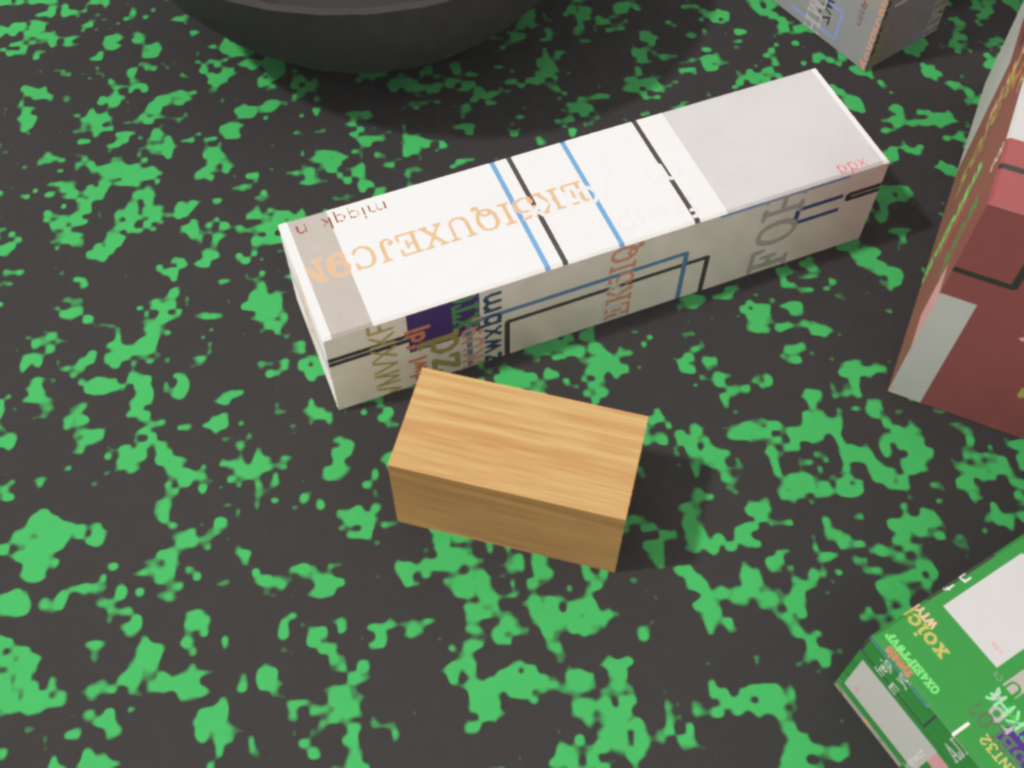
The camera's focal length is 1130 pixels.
**Question:** Please report the distance between the lens and the block located at [516, 468].
A) 21.9 in
B) 3.1 in
C) 5.9 in
D) 11.4 in
**Answer:** D

**Question:** How far does point [371, 233] lie from the point of view of this shot?
A) 25.0 in
B) 95.3 in
C) 12.8 in
D) 48.9 in
**Answer:** C

**Question:** What's the depth of point [853, 183] in this frame?
A) 13.6 in
B) 6.9 in
**Answer:** A

**Question:** closest to cam between point [370, 75] and point [534, 207]?
A) point [370, 75]
B) point [534, 207]
**Answer:** B

**Question:** please estimate depth for the box located at [578, 233]
A) 12.9 in
B) 6.3 in
**Answer:** A

**Question:** Does point [481, 539] fall at a range of less than 7 in from the camera?
A) No
B) Yes
**Answer:** A

**Question:** How far would I have to move to get from the box located at [578, 233] to the block located at [516, 468] in a straight line?
A) 1.6 in
B) 3.0 in
**Answer:** B

**Question:** Does the gap between the lens and point [763, 156] exceed 20 in?
A) Yes
B) No
**Answer:** B

